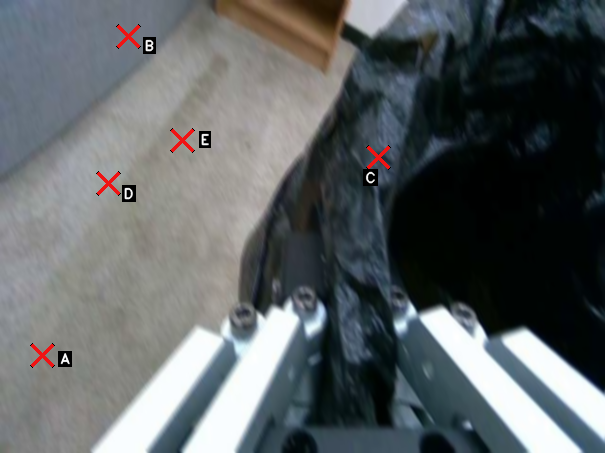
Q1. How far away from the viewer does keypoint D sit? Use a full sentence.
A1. Along the camera's viewing axis, keypoint D is 20.0 inches out.

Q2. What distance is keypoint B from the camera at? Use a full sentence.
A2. Judging by eye, keypoint B is 24.3 inches from the camera.

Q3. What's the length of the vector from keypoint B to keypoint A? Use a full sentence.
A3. The 3D distance between keypoint B and keypoint A comes to 18.9 inches.

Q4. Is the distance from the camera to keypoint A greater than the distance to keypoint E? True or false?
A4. False

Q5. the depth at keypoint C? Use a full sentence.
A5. The camera's distance to keypoint C comes out to 3.8 inches.

